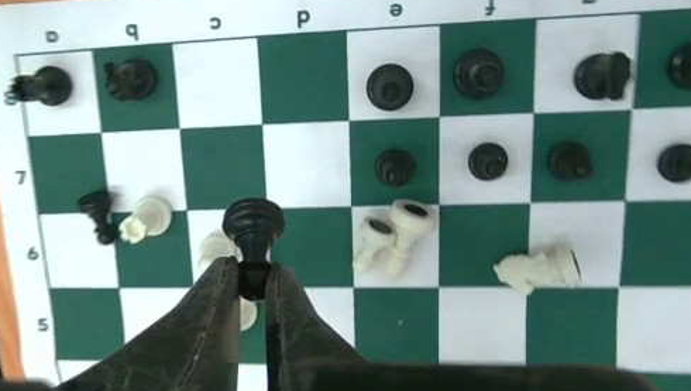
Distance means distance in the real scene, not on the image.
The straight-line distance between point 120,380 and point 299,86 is 0.194m.
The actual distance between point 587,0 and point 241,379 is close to 0.201m.
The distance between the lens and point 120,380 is 0.074m.
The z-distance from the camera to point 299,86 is 0.255m.
